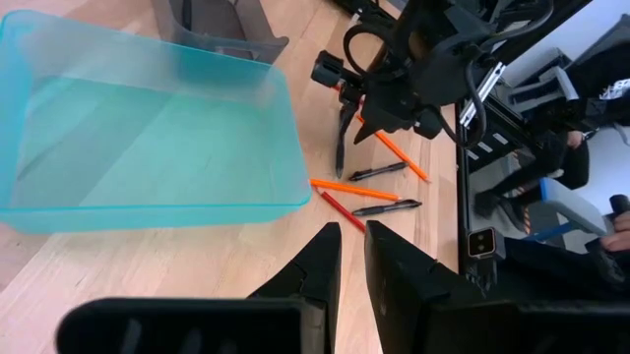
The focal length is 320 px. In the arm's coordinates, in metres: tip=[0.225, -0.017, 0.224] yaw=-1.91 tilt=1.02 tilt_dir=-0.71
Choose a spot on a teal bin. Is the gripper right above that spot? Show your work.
Teal bin: at (150, 143)
Where the gripper would land: (193, 325)
Gap right in the picture ≈ -0.082 m
Gap up in the picture ≈ 0.175 m
Picture right, in the arm's axes = (cos(yaw), sin(yaw)) = (cos(-1.91), sin(-1.91)) = (-0.333, -0.943)
Picture up, in the arm's axes = (-sin(yaw), cos(yaw)) = (0.943, -0.333)
Move = gap right * picture right + gap up * picture up = -0.082 * (-0.333, -0.943) + 0.175 * (0.943, -0.333) = (0.192, 0.019) m
New position = tip + move = (0.225, -0.017) + (0.192, 0.019) = (0.417, 0.002) m
Distance to move = sqrt(0.192^2 + 0.019^2) = 0.193 m
Lined up (within 0.02 m)? 0.193 >= 0.02, so no
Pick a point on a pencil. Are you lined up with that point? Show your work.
Pencil: at (390, 198)
Where the gripper would land: (193, 325)
Gap right in the picture ≈ 0.248 m
Gap up in the picture ≈ 0.196 m
Picture right, in the arm's axes = (cos(yaw), sin(yaw)) = (cos(-1.91), sin(-1.91)) = (-0.333, -0.943)
Picture up, in the arm's axes = (-sin(yaw), cos(yaw)) = (0.943, -0.333)
Move = gap right * picture right + gap up * picture up = 0.248 * (-0.333, -0.943) + 0.196 * (0.943, -0.333) = (0.102, -0.299) m
New position = tip + move = (0.225, -0.017) + (0.102, -0.299) = (0.327, -0.316) m
Distance to move = sqrt(0.102^2 + (-0.299)^2) = 0.316 m
Lined up (within 0.02 m)? 0.316 >= 0.02, so no
